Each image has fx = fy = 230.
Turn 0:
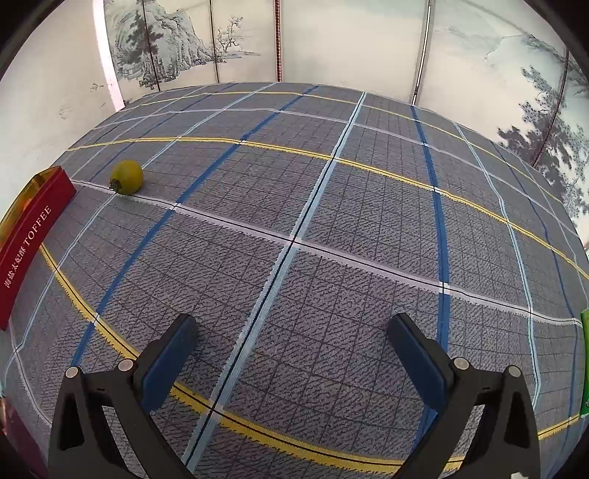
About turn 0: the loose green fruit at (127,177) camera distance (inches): 6.5
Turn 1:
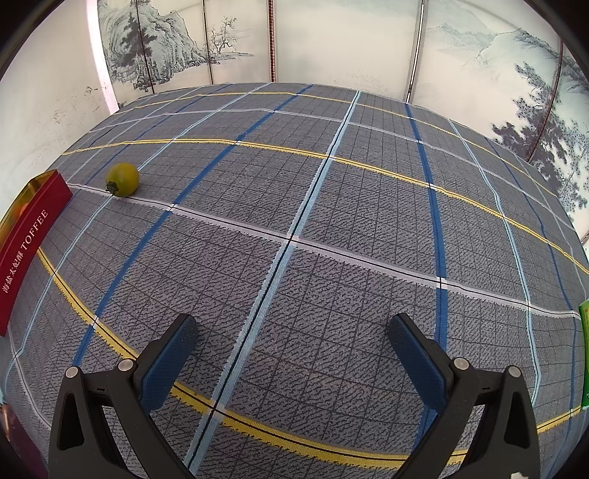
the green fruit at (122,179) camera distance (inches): 6.4
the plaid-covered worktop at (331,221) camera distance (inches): 6.2
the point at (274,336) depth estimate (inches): 4.4
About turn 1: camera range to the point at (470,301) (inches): 4.6
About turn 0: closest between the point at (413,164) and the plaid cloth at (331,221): plaid cloth at (331,221)
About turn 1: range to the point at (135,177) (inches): 6.9
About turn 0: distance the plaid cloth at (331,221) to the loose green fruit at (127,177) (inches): 7.5
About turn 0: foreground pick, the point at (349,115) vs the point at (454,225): point at (454,225)
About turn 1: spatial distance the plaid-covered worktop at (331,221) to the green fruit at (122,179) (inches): 7.6
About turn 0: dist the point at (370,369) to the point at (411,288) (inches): 2.2
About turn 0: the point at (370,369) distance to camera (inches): 3.9
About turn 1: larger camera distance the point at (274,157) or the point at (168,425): point at (274,157)
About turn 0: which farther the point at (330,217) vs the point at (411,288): point at (330,217)
